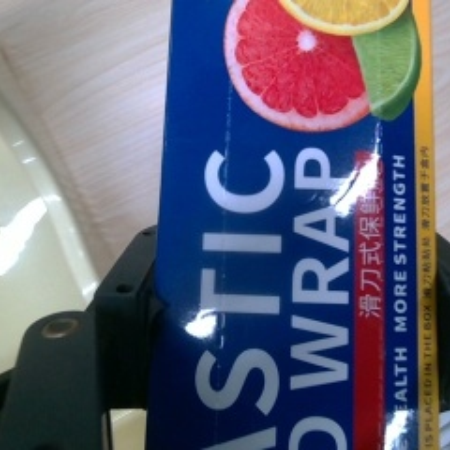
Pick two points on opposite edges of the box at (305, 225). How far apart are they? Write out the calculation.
Actual span ~ 5.3 cm
Opposite edges: (160, 225), (434, 225)
Span in the image = 434 - 160 = 274 px
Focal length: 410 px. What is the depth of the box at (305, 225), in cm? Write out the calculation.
Depth = focal length * actual span / span in the image = 410 * 5.3 / 274 = 7.9 cm
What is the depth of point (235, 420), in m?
0.074
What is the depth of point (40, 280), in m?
0.323
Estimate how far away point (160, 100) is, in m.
0.335
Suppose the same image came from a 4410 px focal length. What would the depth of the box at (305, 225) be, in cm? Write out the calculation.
Depth = focal length * actual span / span in the image = 4410 * 5.3 / 274 = 85.3 cm
